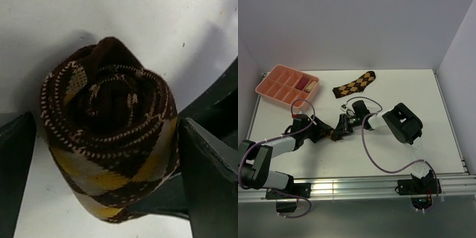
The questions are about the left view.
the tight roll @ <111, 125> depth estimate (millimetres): 133
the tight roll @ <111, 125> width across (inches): 2
